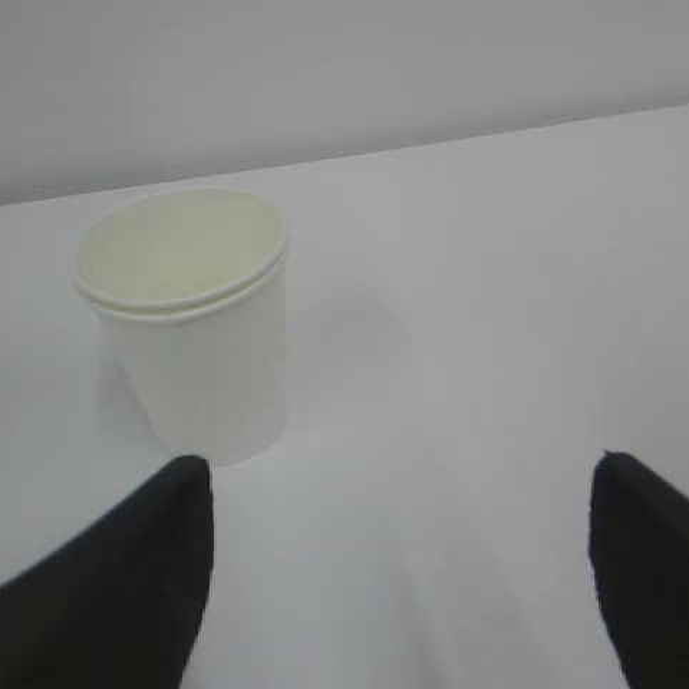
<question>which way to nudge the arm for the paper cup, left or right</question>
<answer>Left.</answer>
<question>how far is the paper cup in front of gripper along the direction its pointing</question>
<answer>Roughly 0.161 m.</answer>
